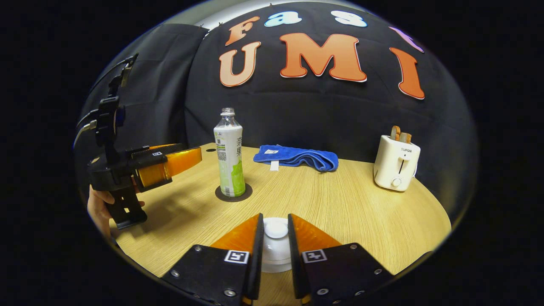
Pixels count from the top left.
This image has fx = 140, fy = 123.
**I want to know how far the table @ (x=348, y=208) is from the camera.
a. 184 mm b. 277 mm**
b.

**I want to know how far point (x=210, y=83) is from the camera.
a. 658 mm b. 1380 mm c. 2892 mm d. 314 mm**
a.

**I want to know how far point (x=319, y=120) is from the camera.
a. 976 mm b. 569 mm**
b.

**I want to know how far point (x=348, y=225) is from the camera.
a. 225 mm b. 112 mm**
a.

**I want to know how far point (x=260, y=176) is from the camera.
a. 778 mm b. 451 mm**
b.

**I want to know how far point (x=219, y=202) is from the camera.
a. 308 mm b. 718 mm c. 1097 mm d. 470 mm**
a.

